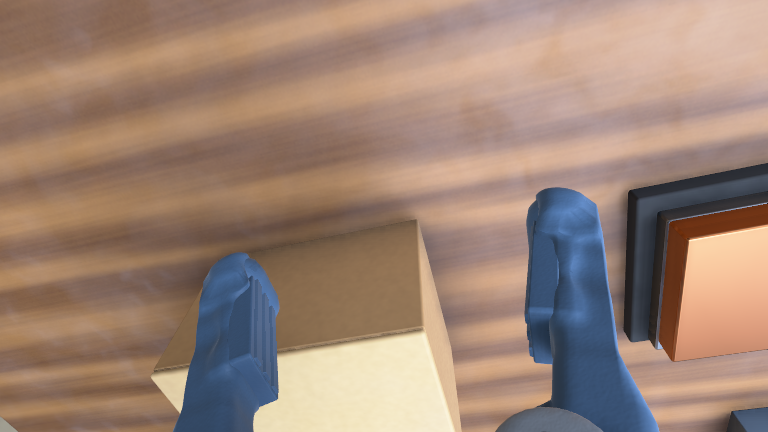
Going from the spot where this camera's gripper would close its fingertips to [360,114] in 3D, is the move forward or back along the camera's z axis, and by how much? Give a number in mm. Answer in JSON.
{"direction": "forward", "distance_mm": 134}

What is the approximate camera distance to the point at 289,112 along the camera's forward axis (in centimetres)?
25.8

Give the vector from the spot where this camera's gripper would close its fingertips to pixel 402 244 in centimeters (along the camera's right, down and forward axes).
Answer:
(0.9, 0.8, 14.9)

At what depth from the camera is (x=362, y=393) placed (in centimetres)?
23.0

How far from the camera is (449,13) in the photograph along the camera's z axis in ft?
0.74

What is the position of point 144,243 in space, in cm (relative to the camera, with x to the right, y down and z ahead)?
(-17.4, 2.0, 31.3)

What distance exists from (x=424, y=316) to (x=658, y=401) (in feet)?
1.00

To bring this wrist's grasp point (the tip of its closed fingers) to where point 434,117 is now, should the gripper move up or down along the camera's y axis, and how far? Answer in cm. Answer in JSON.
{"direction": "up", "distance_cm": 6.9}

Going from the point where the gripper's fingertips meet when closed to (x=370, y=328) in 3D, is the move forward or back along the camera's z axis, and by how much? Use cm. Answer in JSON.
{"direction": "forward", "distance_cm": 9.4}

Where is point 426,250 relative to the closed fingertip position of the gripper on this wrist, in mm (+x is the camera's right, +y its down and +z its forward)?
(28, 14, 185)

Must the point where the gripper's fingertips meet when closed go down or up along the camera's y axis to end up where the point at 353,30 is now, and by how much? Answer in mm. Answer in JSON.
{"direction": "up", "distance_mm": 110}

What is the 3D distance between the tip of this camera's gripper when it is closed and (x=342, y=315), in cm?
11.9

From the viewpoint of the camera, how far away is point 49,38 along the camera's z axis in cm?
24.0

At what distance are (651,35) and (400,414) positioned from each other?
0.804ft

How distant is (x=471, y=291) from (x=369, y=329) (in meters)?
0.13

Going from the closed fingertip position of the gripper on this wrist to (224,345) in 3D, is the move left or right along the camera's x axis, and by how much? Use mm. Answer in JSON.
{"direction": "left", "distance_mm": 38}

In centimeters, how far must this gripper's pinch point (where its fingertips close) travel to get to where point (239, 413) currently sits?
5.7

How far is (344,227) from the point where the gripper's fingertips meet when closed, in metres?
0.18

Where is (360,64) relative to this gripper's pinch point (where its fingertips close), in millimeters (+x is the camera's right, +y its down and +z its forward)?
(-16, -95, 119)

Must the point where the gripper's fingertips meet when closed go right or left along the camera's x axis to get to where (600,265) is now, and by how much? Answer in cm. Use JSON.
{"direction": "right", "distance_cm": 4.2}
